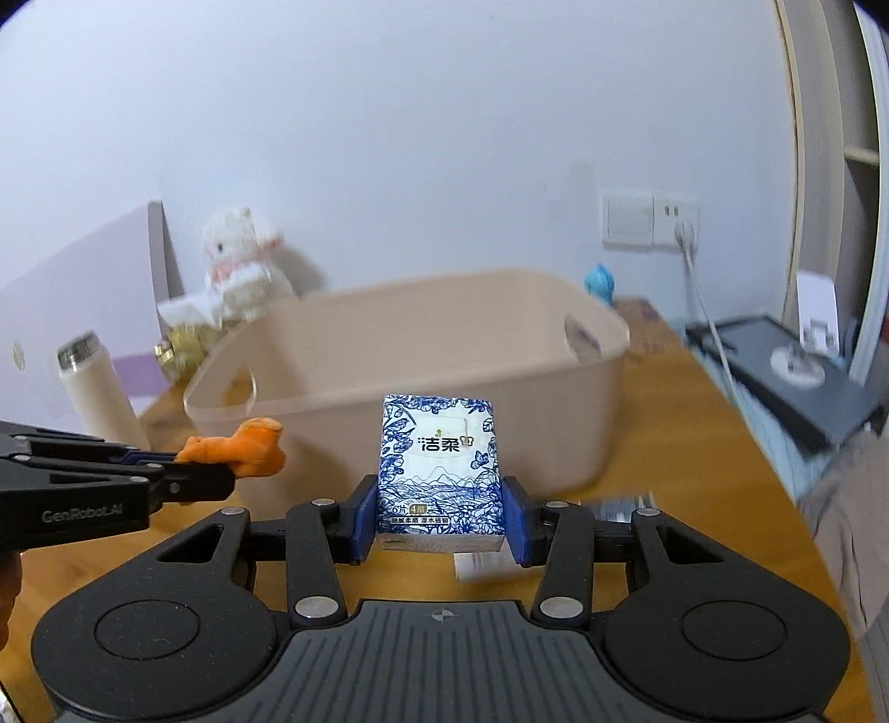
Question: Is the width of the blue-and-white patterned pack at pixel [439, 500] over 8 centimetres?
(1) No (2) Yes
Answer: (1)

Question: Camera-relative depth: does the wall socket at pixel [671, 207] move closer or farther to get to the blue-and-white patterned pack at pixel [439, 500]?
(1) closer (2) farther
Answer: (1)

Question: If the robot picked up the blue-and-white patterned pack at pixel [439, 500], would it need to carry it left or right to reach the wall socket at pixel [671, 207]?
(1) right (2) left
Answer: (1)

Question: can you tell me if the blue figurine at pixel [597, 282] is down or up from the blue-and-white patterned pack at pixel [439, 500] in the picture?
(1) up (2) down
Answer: (1)

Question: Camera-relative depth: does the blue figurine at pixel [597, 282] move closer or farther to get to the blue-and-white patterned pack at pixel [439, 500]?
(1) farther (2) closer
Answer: (2)

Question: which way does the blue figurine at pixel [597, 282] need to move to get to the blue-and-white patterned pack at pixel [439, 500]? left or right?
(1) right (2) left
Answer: (2)

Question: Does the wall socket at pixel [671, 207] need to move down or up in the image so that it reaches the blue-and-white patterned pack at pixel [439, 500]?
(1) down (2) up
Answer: (1)

